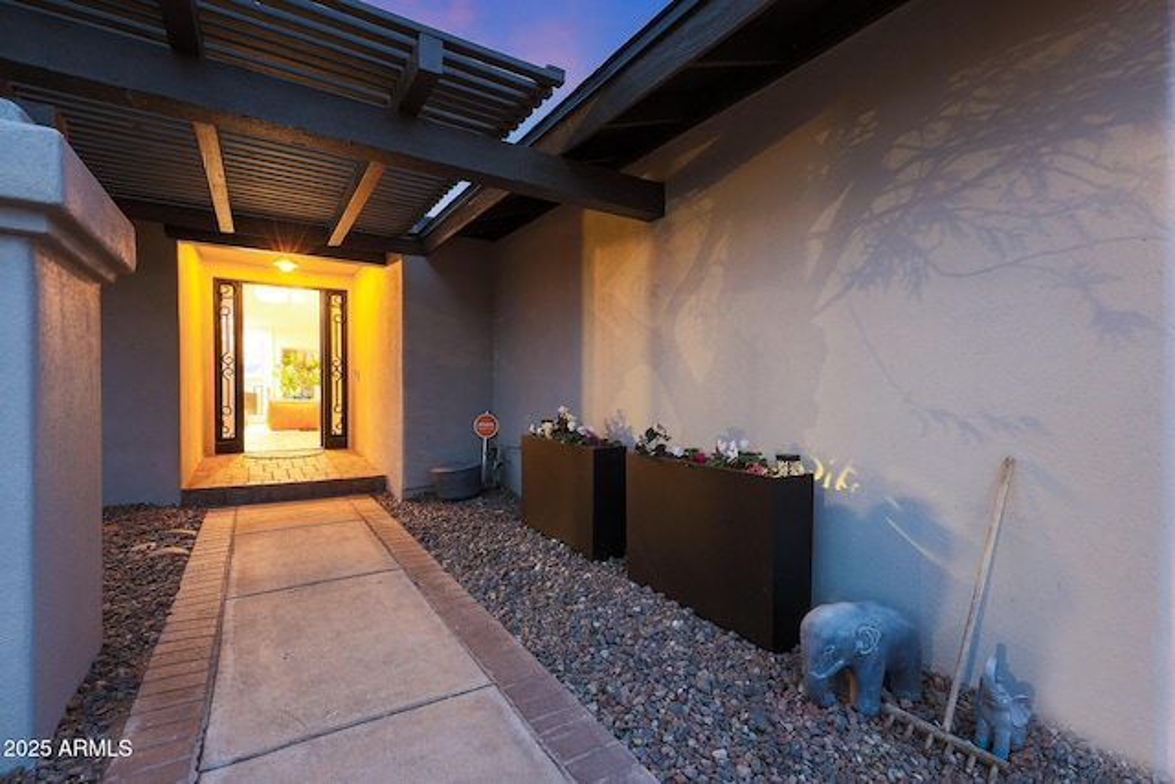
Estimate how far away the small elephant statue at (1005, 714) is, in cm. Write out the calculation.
Edge pixels: (997, 656), (980, 748)
Actual size ≈ 33.8 cm
Size in the image = √((997 - 980)² + (748 - 656)²) = 94 px
Focal length ≈ 520 px
Depth = focal length × actual size / size in the image = 520 × 33.8 / 94 = 187.0 cm
